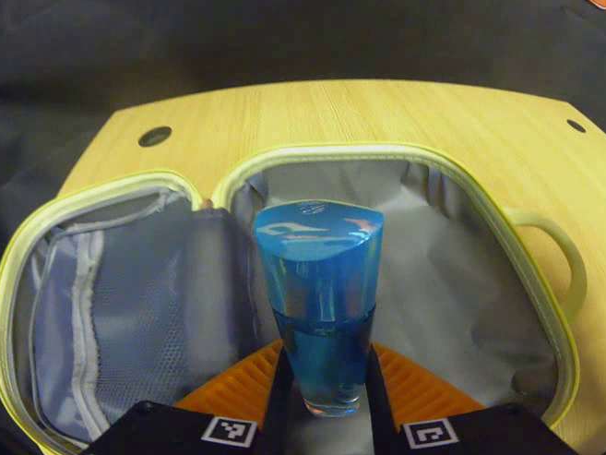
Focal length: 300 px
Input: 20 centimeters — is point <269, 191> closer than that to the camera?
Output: No.
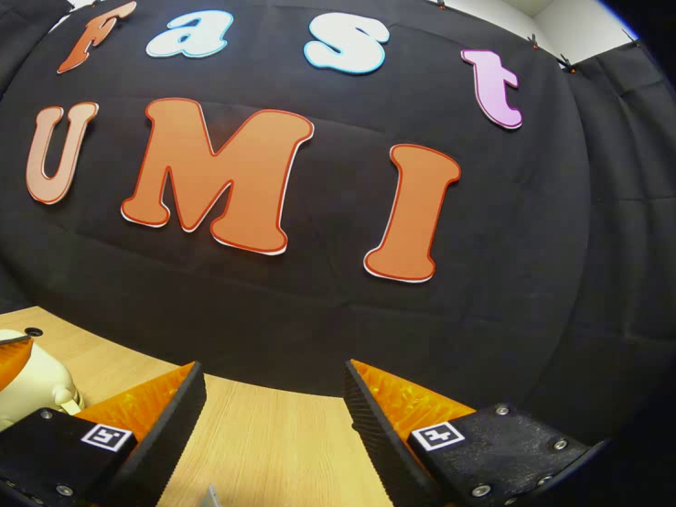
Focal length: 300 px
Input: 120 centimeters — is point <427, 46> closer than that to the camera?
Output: Yes.
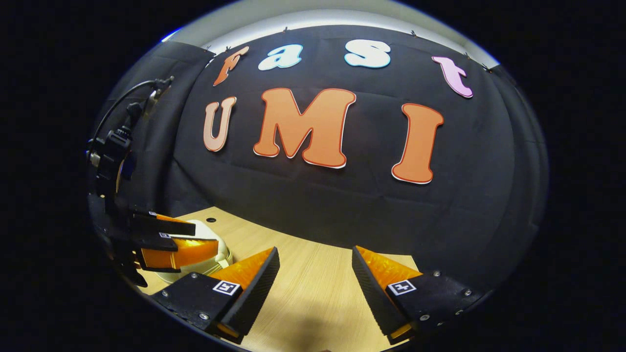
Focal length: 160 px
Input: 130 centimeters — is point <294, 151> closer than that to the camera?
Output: Yes.
